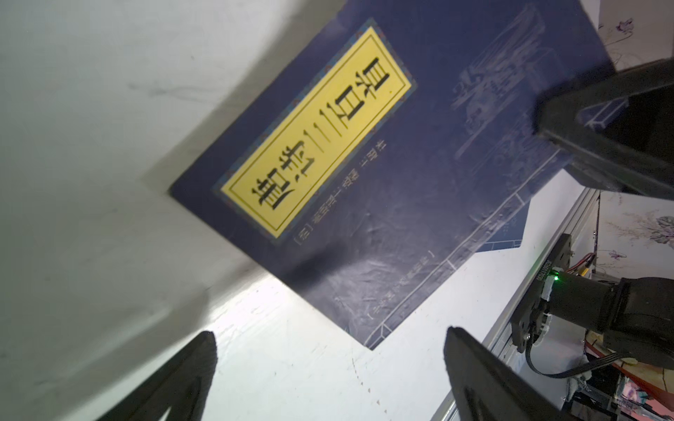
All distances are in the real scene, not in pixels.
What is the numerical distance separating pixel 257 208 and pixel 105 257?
54 millimetres

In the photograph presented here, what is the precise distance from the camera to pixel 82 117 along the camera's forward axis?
7.5cm

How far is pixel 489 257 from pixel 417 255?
0.569ft

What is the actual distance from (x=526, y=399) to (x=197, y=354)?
0.326 ft

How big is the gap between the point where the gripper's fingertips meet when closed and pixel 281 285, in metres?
0.041

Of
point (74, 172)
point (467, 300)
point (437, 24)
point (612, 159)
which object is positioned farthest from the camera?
point (467, 300)

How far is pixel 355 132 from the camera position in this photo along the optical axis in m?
0.103

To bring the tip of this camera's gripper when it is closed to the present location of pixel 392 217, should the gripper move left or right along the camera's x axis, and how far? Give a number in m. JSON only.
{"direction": "right", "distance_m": 0.030}

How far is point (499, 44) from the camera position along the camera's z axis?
112mm

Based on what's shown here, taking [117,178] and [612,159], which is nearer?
[117,178]

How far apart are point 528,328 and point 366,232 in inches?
14.42

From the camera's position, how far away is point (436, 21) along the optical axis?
101mm

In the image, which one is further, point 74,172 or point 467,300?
point 467,300

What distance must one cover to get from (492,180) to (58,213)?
0.187 metres

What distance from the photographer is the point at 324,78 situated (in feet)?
0.308

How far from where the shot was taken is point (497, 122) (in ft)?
0.405

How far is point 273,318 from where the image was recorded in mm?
123

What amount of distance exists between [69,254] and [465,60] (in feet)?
0.563

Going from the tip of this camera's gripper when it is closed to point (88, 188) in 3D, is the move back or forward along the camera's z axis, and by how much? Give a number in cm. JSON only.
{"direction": "back", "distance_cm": 1.7}

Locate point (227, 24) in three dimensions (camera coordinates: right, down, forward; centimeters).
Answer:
(-4.1, -6.6, 9.1)

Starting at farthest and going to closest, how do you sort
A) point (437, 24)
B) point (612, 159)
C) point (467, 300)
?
1. point (467, 300)
2. point (612, 159)
3. point (437, 24)

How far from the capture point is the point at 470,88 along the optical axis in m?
0.114

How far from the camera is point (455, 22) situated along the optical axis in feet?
0.340

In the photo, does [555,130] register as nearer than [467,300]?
Yes

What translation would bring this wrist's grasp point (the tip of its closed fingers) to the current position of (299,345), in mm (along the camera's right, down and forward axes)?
(-19, 23, 40)

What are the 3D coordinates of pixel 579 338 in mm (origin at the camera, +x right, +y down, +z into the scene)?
(640, 319, 612)

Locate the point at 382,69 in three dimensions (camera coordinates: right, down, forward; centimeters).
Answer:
(2.1, -5.4, 10.0)
